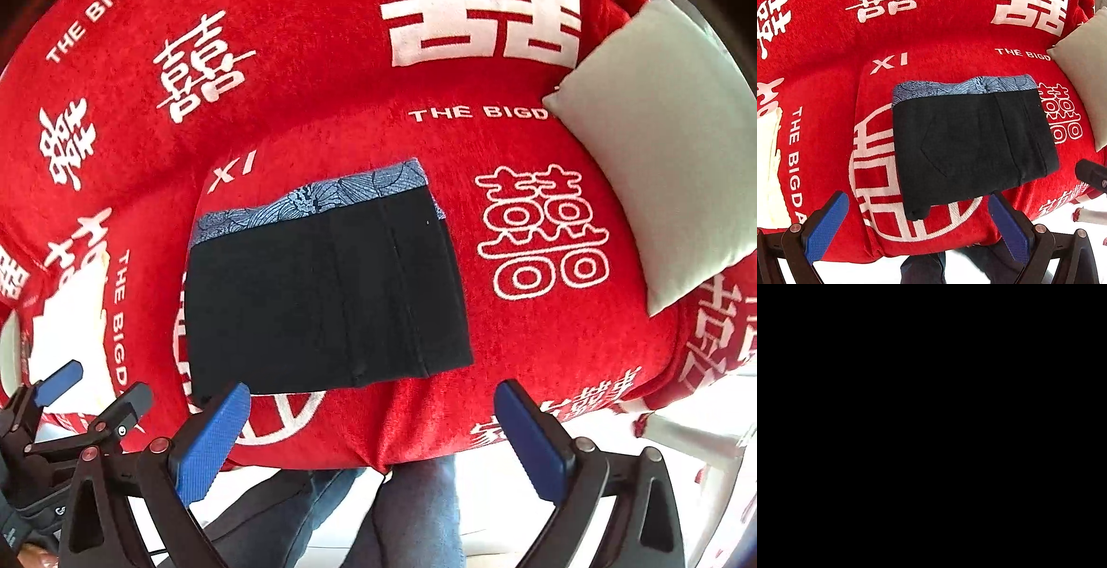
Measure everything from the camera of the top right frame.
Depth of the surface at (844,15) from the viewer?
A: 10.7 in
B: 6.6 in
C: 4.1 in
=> A
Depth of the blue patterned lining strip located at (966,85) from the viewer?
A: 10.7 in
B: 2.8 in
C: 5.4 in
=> A
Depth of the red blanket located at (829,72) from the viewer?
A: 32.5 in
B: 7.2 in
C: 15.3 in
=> C
